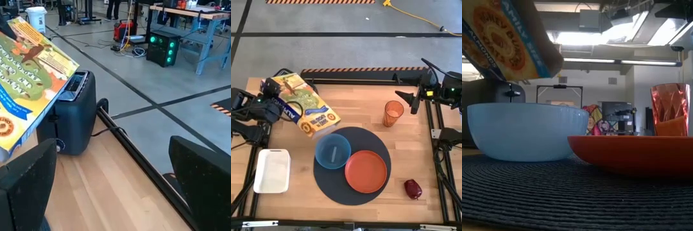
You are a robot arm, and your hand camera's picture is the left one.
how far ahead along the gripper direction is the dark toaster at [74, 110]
The dark toaster at [74, 110] is 39.6 cm ahead.

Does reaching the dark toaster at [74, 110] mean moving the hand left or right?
Left.

